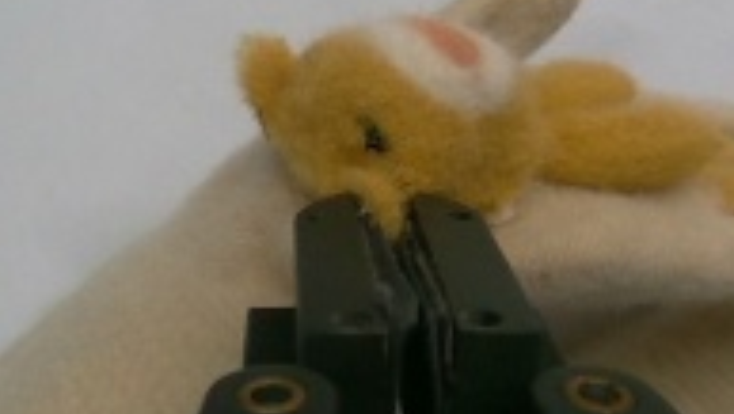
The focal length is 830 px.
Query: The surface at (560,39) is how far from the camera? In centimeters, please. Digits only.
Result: 23.2
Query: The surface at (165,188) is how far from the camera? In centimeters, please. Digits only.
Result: 20.6
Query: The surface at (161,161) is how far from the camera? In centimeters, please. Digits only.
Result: 20.9
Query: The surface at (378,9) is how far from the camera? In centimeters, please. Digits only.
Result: 23.6
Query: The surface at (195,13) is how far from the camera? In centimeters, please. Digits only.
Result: 23.4
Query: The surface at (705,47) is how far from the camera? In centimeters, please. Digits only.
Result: 23.2
